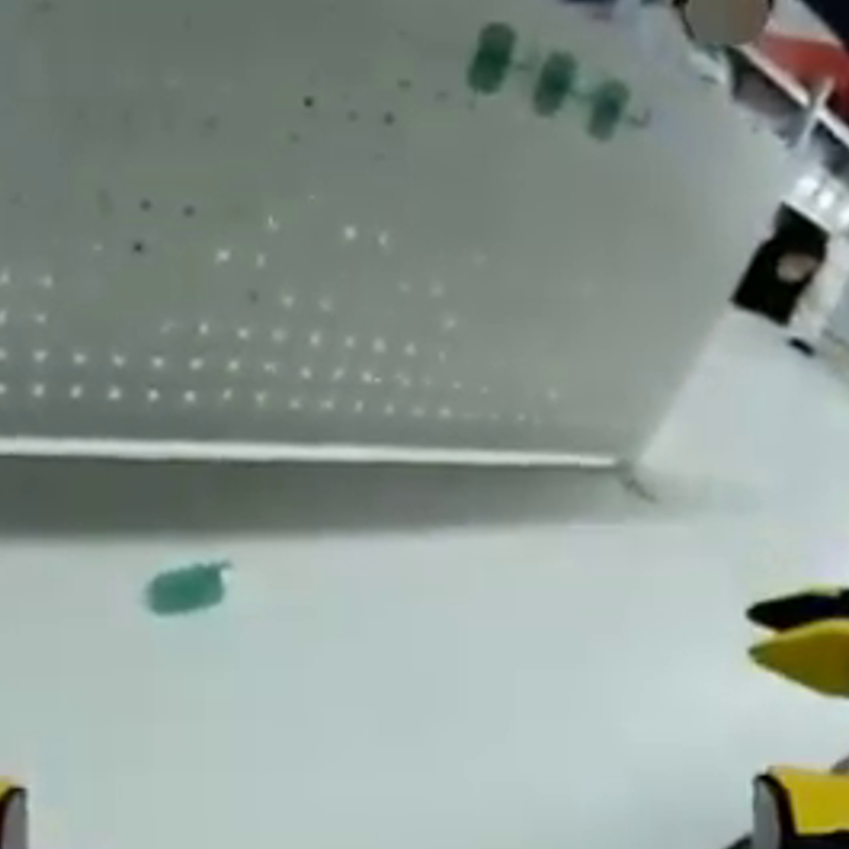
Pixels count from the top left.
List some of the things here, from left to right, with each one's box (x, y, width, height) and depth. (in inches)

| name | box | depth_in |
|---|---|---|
| green plastic piece | [147, 561, 84, 54] | 14.7 |
| green plastic piece | [468, 22, 51, 74] | 14.2 |
| green plastic piece | [532, 51, 45, 68] | 15.1 |
| green plastic piece | [589, 80, 42, 61] | 16.2 |

